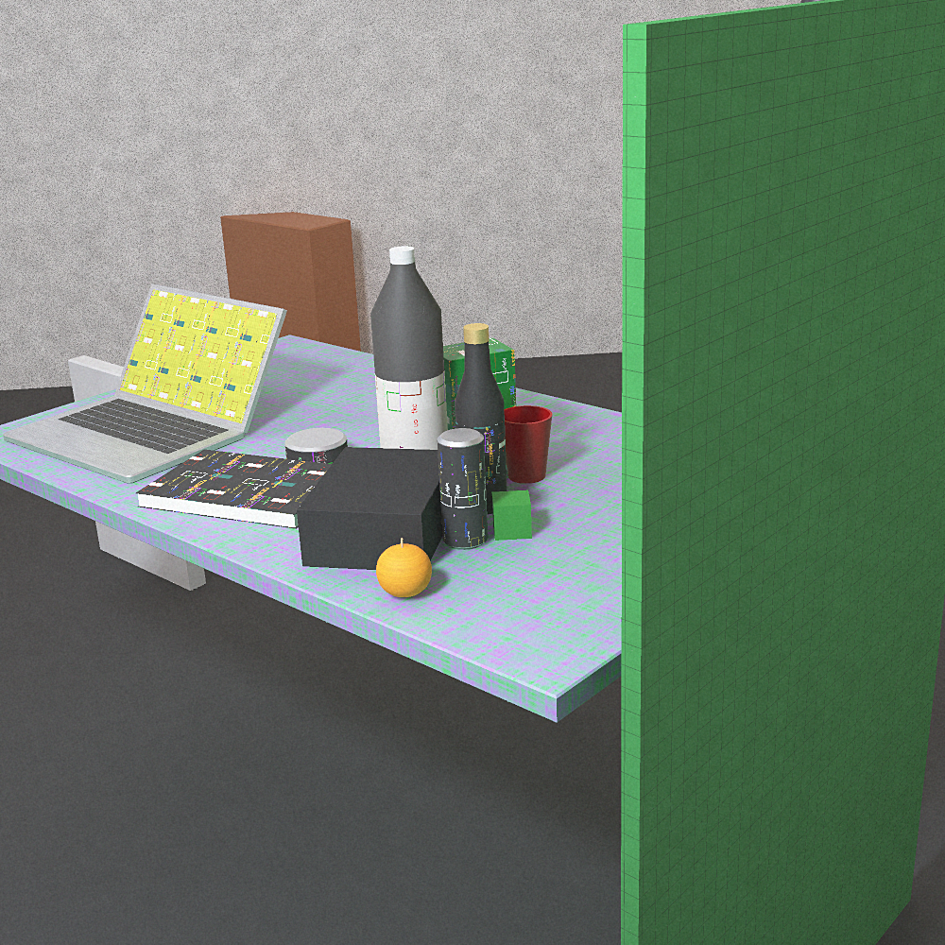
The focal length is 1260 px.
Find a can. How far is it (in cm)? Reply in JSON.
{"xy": [316, 445], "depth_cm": 170.5}
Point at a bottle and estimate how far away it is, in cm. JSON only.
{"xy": [408, 358], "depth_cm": 154.5}
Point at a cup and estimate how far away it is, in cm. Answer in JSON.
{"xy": [527, 442], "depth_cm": 161.2}
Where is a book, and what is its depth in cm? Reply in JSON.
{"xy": [235, 488], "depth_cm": 161.8}
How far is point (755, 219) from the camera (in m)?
1.050
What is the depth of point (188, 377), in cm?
192.8
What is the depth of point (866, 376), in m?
1.290
